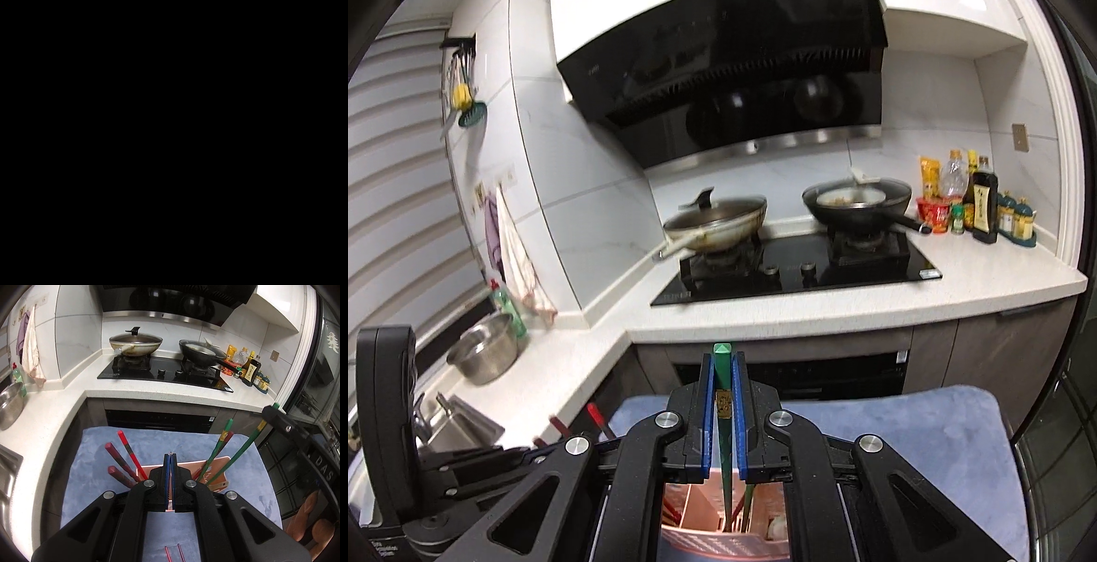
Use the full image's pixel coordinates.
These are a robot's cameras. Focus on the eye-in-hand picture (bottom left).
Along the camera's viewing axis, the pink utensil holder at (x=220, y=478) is 263 millimeters out.
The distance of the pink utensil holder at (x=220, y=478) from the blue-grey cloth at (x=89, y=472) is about 349 millimeters.
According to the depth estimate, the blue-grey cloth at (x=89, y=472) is 303 millimeters from the camera.
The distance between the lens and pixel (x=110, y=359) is 781 millimeters.
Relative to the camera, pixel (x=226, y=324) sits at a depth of 783 millimeters.
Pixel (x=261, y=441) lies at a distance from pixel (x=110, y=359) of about 1421 millimeters.
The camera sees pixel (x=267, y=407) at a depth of 114 millimeters.
